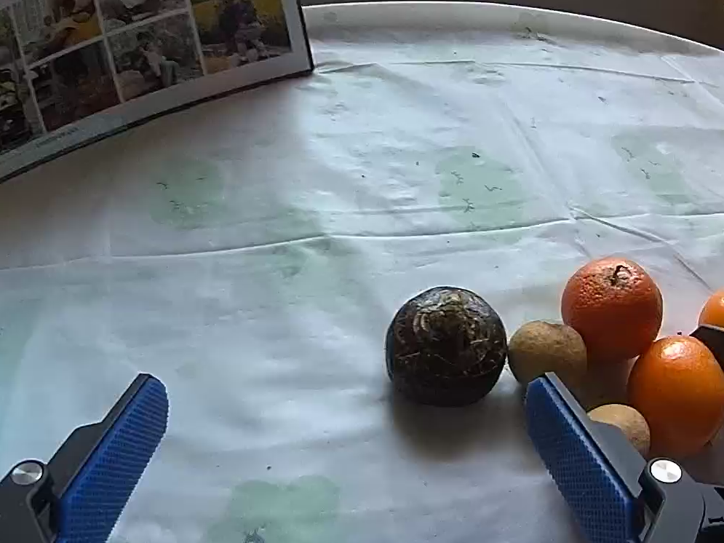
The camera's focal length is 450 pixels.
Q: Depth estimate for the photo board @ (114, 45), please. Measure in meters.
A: 0.266
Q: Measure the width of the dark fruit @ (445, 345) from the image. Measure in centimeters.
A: 3.9
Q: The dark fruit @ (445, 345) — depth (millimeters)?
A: 133
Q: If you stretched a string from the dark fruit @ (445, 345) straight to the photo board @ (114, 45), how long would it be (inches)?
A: 11.6
